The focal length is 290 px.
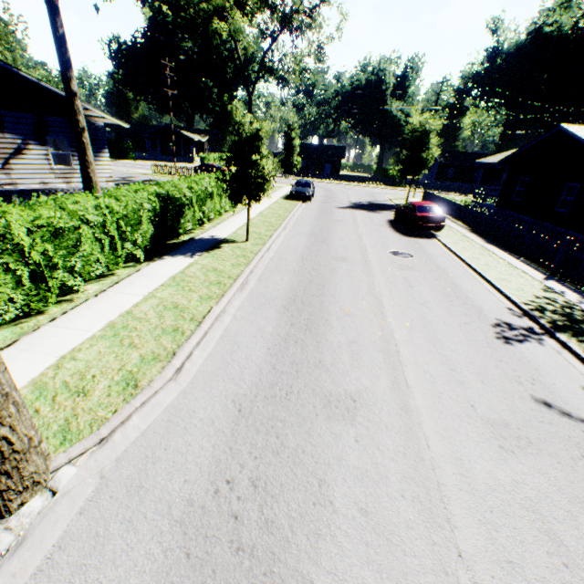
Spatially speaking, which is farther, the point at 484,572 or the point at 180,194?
the point at 180,194

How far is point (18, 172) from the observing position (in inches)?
586

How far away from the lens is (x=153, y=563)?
295cm

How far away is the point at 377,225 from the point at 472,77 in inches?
2676

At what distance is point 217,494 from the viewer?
11.8 ft

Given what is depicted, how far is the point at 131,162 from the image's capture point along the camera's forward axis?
48406mm

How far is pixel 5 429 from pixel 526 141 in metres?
106

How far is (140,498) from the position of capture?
3469 mm

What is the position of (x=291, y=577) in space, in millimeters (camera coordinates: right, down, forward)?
(-5, 2874, 2943)

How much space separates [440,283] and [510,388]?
5.45 m

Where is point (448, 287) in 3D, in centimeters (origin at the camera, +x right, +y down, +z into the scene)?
(554, -15, 1034)

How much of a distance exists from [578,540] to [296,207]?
21053 mm

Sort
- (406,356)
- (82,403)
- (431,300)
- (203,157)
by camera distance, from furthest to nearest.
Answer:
(203,157) → (431,300) → (406,356) → (82,403)

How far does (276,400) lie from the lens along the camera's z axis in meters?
5.04

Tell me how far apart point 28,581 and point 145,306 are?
17.3ft

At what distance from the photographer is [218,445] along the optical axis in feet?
13.6

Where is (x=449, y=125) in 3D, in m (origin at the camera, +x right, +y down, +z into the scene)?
(41.81, -44.23, 77.56)

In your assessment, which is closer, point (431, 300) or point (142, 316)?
point (142, 316)

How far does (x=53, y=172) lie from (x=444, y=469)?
70.2ft

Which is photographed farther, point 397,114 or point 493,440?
point 397,114

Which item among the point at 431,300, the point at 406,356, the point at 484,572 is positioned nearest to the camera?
the point at 484,572

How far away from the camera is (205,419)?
4.55 m

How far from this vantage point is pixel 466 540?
3361 millimetres
